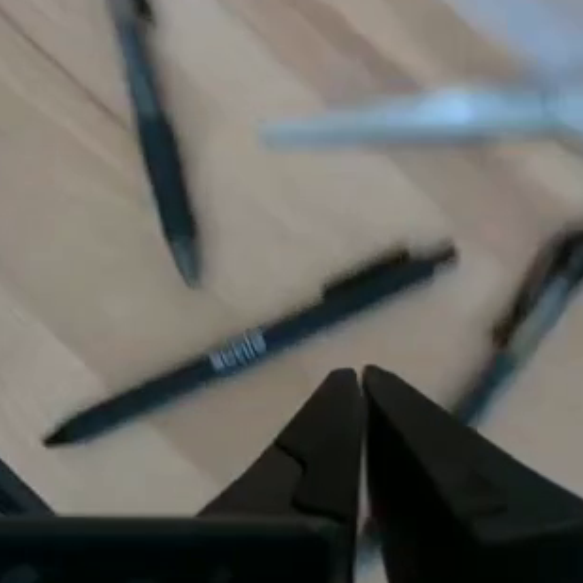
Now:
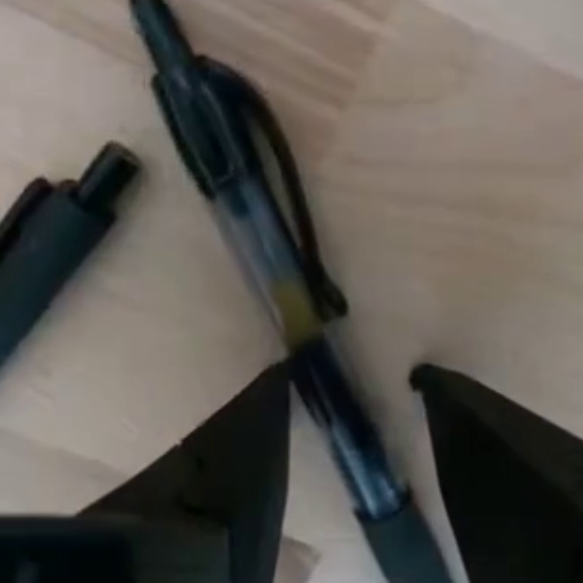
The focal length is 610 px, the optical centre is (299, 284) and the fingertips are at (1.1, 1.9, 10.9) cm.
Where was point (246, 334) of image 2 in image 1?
[458, 353]
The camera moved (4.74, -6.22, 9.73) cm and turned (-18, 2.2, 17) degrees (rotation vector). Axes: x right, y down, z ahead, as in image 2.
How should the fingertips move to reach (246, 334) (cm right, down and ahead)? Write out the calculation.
In image 1: (458, 353)
Lens distortion: small
Corrected for the turn = (458, 353) rotated by (18, -2.2, -17) degrees = (422, 115)
Disparity in y = 115 − 334 = -219 px
Pixels from centre = 115 − 284 = -169 px
Depth = (focal length × move down − pixels from centre × move ahead) / disparity = (610 × (-6.22) − (-169) × 9.73) / (-219) = (-3794.2 − (-1644.37)) / (-219) = -2149.83 / (-219) = 9.8 cm
Right of the camera = (x − centre x) × depth / focal length = (246 − 299) × 9.8 / 610 = -0.9 cm
Down from the camera = (y − centre y) × depth / focal length = (334 − 284) × 9.8 / 610 = 0.8 cm
From the fingertips = (right, down, depth) − fingertips = (-0.9, 0.8, 9.8) − (1.1, 1.9, 10.9) = (-2.0, -1.1, -1.1) cm
Between the fingers? maybe
